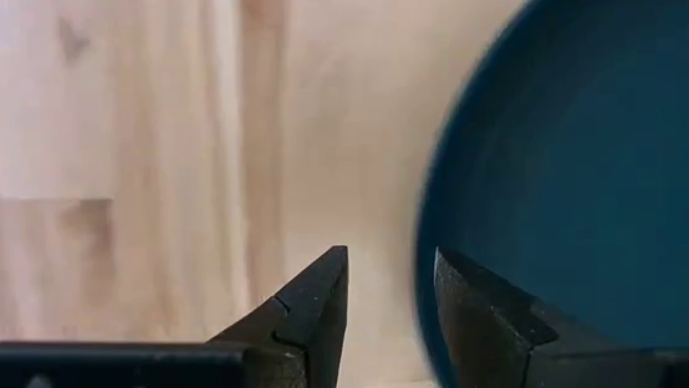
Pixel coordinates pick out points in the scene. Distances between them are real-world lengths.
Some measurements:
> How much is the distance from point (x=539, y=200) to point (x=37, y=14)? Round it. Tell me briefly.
Somewhere around 18 cm.
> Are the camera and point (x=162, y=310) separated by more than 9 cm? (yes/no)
Yes.
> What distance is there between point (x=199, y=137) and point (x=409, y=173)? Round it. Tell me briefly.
Approximately 8 cm.
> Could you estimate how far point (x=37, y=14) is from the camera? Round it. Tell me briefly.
Looks like 13 cm.
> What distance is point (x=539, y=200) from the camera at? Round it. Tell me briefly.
The depth is 15 cm.
